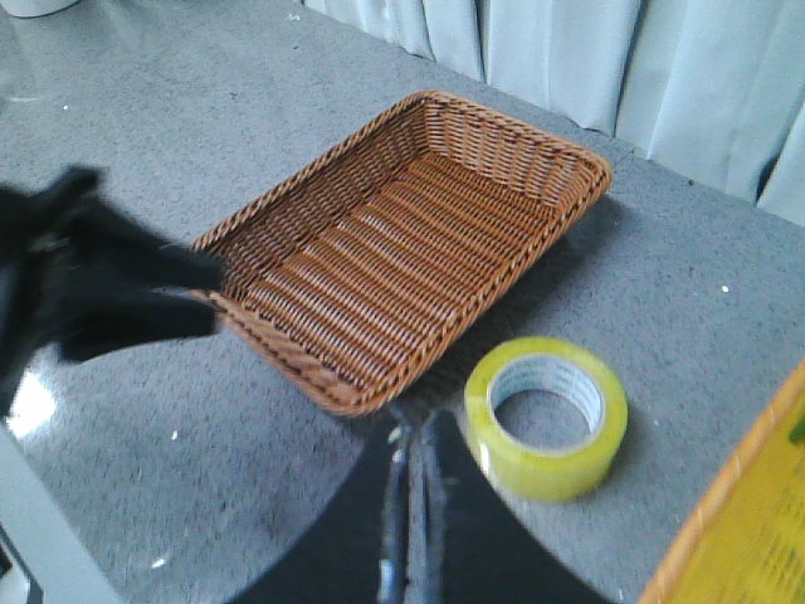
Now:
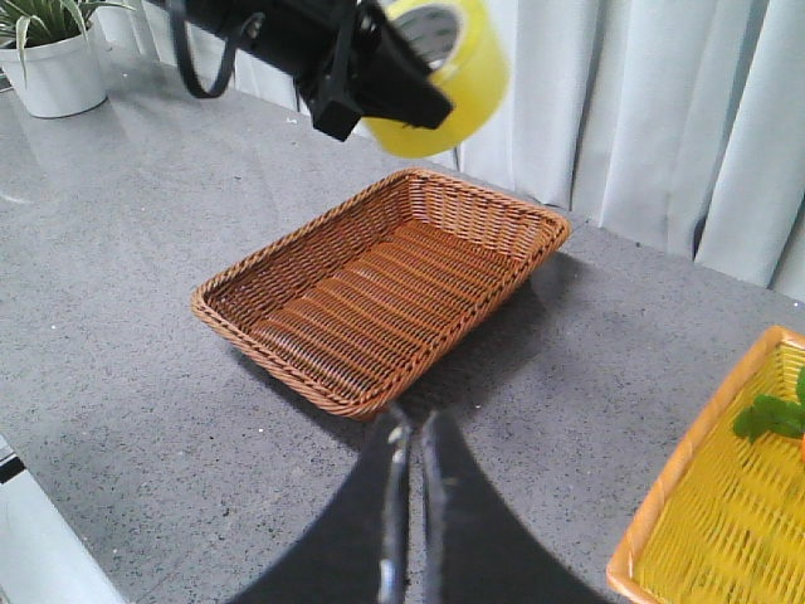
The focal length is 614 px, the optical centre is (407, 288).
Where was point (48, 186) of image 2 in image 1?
[30, 105]
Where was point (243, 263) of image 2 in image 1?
[234, 218]
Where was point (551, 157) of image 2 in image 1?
[594, 76]
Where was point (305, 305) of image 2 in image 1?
[306, 262]
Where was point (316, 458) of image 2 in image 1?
[318, 447]
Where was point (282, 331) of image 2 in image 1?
[281, 295]
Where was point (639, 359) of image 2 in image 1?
[683, 332]
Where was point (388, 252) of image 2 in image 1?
[400, 194]
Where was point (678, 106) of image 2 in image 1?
[757, 24]
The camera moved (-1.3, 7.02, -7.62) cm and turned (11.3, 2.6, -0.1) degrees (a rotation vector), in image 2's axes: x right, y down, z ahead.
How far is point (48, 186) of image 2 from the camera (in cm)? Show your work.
Same point in image 1: (30, 105)
Lens distortion: small
Without the rotation = (30, 105) rotated by (-11.3, -2.6, 0.1) degrees = (6, 227)
Parallax in x = 6 - 48 = -42 px
Pixels from centre = 6 - 407 = -401 px
Depth = (focal length × move right - pixels from centre × move ahead) / parallax = (614 × (-1.3) - (-401) × (-7.62)) / (-42) = (-798.2 - 3055.62) / (-42) = -3853.82 / (-42) = 91.8 cm
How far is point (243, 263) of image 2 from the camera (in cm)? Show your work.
Same point in image 1: (234, 218)
Lens distortion: small
Without the rotation = (234, 218) rotated by (-11.3, -2.6, 0.1) degrees = (204, 339)
Parallax in y = 339 - 263 = 76 px
Pixels from centre = 339 - 288 = 51 px
Depth = (focal length × move down - pixels from centre × move ahead) / parallax = (614 × 7.02 - 51 × (-7.62)) / 76 = (4310.28 - (-388.62)) / 76 = 4698.9 / 76 = 61.8 cm
